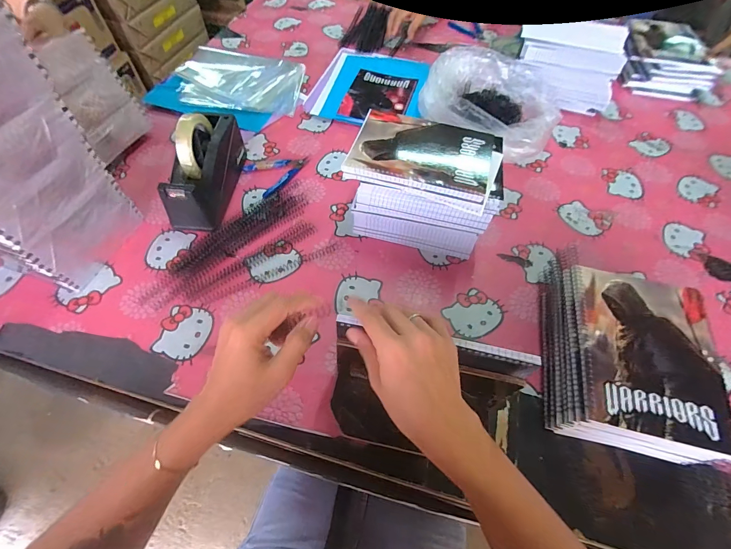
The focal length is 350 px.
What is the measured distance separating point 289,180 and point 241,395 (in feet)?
1.538

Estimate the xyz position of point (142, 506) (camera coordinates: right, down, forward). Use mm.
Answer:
(-193, 201, 304)

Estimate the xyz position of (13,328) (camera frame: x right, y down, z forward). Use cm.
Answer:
(-49.8, 7.7, 49.8)

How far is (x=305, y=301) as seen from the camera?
1.095 feet

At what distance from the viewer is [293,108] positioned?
80.7 centimetres

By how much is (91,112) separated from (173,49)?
2050 mm

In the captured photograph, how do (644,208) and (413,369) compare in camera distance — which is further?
(644,208)

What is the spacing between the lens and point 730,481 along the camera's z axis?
0.408 metres

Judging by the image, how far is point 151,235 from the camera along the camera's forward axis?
0.594 meters

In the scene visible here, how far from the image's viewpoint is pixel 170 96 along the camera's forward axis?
0.805 metres

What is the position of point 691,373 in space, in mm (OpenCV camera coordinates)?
(361, 110, 389)

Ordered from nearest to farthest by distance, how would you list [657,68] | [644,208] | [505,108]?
[644,208], [505,108], [657,68]

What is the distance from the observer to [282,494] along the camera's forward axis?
563 mm

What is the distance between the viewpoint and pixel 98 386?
1.516 feet

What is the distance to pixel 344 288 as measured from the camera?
55.0cm

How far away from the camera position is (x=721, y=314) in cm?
55.2

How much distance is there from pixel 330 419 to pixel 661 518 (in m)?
0.397

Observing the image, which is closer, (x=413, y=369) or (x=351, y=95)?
(x=413, y=369)

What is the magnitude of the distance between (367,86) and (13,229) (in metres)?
0.724

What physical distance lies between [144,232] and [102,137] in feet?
0.708

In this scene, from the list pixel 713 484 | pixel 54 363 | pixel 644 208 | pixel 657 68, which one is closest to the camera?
pixel 713 484

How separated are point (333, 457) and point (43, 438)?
138.1 centimetres
